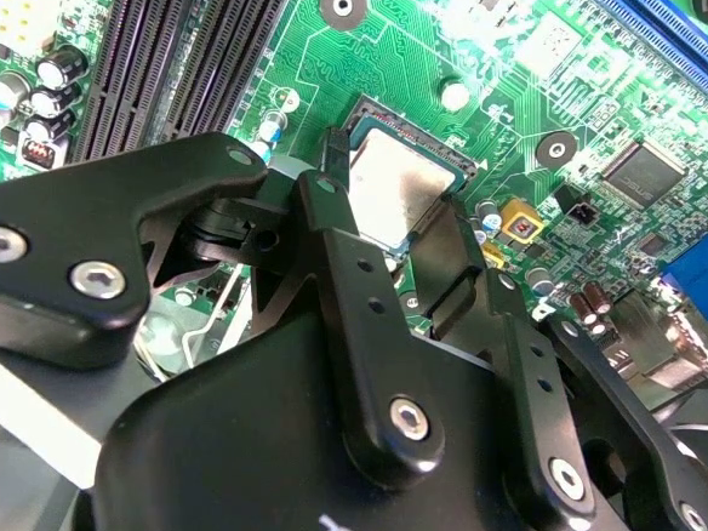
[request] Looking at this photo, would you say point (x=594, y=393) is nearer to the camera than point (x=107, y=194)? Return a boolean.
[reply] False
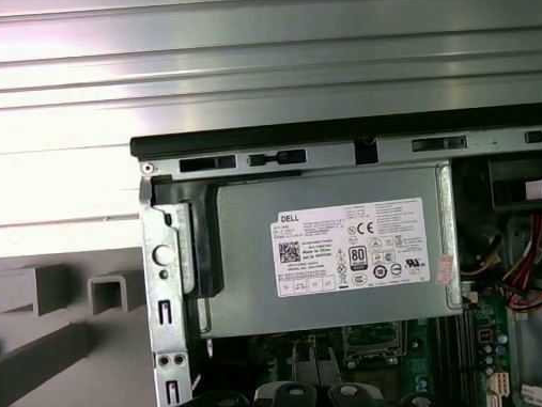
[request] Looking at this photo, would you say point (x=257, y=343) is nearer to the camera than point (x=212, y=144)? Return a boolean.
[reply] False
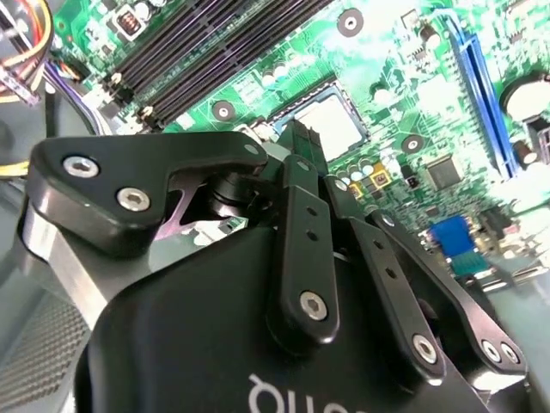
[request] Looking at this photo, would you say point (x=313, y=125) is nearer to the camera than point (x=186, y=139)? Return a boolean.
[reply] False
